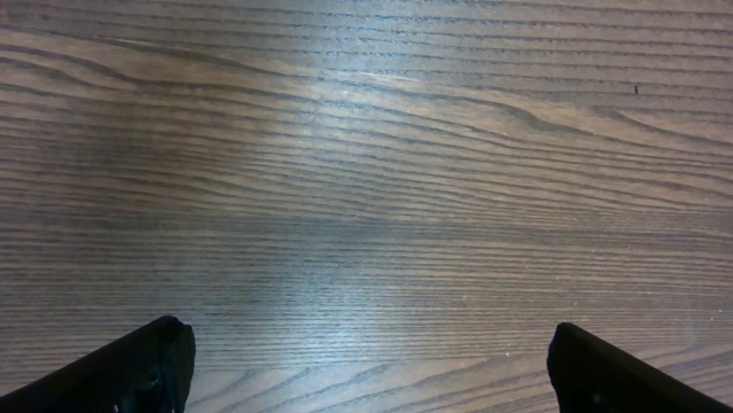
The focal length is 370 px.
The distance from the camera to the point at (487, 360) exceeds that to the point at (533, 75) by 5.1 cm.
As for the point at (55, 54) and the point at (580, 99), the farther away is the point at (580, 99).
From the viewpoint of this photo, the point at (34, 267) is 16.7 cm away.
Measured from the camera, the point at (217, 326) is 19.5 cm away.
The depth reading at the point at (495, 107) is 19.4 cm.
